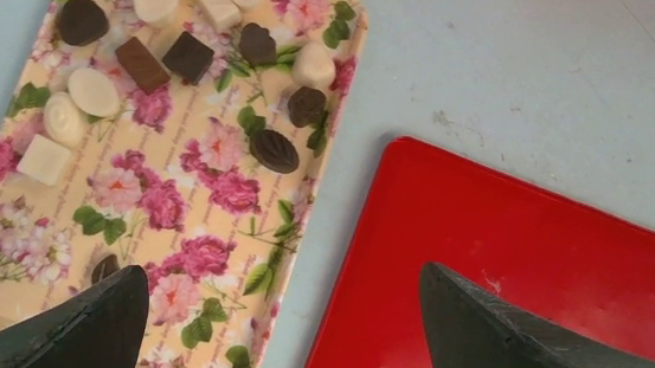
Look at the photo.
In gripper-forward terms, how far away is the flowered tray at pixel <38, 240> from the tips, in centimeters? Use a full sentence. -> Ignoring sideways offset, the flowered tray at pixel <38, 240> is ahead of the fingertips along the tool axis by 12.1 cm.
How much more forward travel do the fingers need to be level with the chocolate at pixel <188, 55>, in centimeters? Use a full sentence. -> Ignoring sideways offset, the chocolate at pixel <188, 55> is ahead of the fingertips along the tool axis by 21.8 cm.
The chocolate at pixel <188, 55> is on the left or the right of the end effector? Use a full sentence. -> With respect to the fingers, the chocolate at pixel <188, 55> is located on the left.
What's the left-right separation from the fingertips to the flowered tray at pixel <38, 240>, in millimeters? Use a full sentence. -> The arm's lateral step to align the jaws with the flowered tray at pixel <38, 240> is 165 mm to the left.
